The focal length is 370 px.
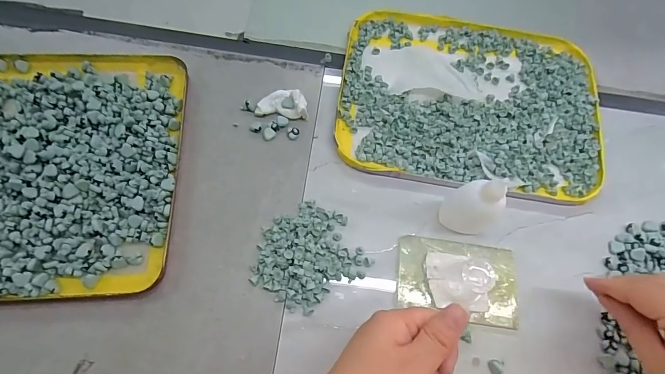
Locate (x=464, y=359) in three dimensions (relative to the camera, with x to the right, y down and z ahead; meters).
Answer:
(0.110, 0.144, 0.311)

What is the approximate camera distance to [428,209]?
1.168 feet

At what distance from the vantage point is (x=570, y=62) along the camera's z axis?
16.72 inches

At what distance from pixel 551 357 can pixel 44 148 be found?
48.4cm

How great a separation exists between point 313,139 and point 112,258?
0.687ft

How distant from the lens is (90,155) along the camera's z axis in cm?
32.9

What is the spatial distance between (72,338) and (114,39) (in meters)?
0.30

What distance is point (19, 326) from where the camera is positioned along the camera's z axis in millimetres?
302

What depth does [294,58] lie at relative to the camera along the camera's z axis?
41.4cm

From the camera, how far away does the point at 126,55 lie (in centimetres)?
38.3

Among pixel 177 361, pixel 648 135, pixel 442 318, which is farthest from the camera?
pixel 648 135

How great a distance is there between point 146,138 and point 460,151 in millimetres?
301

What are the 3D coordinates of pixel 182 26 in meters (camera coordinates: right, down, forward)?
(-0.172, -0.184, 0.425)

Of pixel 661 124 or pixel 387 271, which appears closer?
pixel 387 271

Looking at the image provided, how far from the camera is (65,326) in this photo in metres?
0.30

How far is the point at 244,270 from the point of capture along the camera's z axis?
320 millimetres

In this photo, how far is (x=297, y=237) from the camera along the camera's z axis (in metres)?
0.33

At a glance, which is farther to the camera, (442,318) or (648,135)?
(648,135)

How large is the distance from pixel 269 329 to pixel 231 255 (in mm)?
71

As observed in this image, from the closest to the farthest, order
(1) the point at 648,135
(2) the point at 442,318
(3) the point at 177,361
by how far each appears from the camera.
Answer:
(2) the point at 442,318 < (3) the point at 177,361 < (1) the point at 648,135

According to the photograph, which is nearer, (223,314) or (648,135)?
(223,314)

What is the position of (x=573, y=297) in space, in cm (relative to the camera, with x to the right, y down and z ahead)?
(21.6, 10.0, 33.3)

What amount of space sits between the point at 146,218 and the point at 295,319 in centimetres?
15.7
